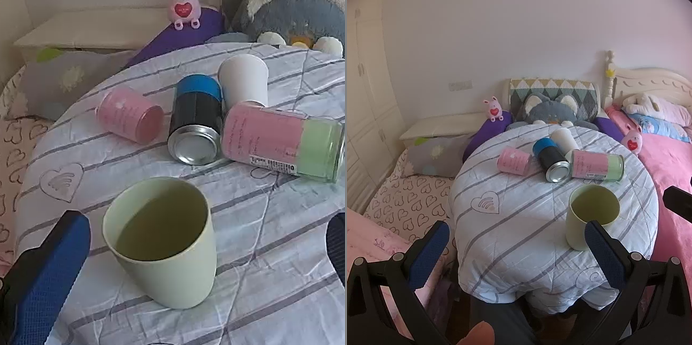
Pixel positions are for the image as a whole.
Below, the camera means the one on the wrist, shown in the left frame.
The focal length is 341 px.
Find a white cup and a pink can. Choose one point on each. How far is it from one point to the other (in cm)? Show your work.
White cup: pixel (243, 79), depth ≈ 43.5 cm
Pink can: pixel (130, 120), depth ≈ 41.5 cm
Difference in the image plane ≈ 15.2 cm
Depth difference = 43.5 - 41.5 = 2.0 cm
Total distance = √(difference in the image plane² + depth difference²) = √(15.2² + 2.0²) = 15.3 cm
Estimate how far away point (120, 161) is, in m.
0.42
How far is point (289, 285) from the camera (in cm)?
26.6
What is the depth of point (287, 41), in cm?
100.7
